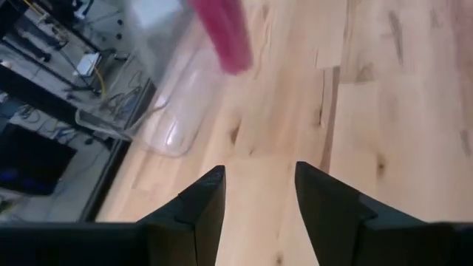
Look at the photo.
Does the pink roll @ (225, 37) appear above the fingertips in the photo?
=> yes
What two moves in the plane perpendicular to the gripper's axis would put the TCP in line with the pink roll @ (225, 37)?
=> left: 2.4 cm, up: 6.7 cm
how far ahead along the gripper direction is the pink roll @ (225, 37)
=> approximately 17.8 cm
